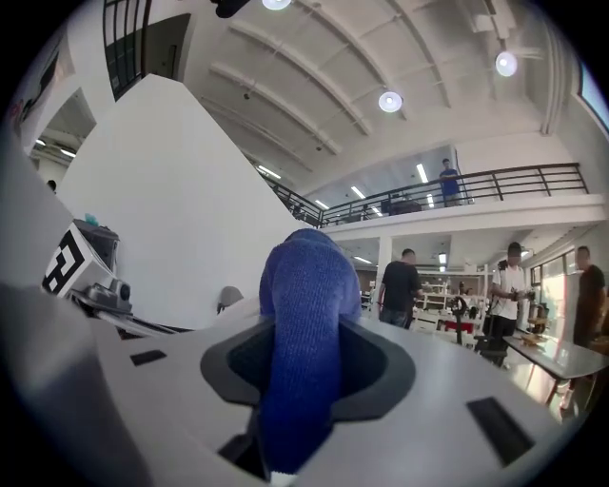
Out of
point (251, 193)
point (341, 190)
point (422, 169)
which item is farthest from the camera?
point (341, 190)

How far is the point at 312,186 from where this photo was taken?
20.891 feet

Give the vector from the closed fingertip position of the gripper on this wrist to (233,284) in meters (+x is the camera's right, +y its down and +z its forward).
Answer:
(-1.019, 0.521, 1.723)

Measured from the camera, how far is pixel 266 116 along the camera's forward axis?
13.932 ft

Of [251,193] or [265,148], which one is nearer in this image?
[251,193]

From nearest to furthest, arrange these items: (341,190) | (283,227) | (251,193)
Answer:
(251,193) → (283,227) → (341,190)

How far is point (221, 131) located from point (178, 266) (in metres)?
2.07

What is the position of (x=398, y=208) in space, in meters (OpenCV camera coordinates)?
(2.424, -0.934, 3.409)

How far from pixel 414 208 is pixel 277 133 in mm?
5649

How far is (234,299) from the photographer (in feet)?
5.68

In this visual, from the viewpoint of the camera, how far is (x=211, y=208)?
1658 millimetres

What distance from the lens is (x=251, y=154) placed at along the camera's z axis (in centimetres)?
594.2

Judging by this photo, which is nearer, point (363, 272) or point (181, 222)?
point (181, 222)

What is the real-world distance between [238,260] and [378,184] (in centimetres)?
634.3

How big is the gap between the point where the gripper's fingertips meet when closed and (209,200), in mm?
2092

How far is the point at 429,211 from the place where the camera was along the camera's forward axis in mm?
2380

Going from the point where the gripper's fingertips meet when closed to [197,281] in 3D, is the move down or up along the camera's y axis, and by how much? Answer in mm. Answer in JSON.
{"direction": "down", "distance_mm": 416}

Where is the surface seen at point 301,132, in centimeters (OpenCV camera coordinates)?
(-24.4, -435.3, 479.9)

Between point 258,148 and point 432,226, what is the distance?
7.05 m

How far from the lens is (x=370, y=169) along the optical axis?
4.37 metres

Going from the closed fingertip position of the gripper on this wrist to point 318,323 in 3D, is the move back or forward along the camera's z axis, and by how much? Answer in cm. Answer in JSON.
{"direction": "back", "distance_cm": 2.9}

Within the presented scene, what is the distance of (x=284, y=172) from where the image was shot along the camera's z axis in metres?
6.97

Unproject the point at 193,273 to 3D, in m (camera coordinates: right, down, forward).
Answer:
(-1.408, 0.369, 1.487)

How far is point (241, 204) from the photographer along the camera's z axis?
1.94m

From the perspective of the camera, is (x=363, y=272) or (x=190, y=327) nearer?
(x=190, y=327)

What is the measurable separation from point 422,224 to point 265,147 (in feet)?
21.62

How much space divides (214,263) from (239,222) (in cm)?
66.8
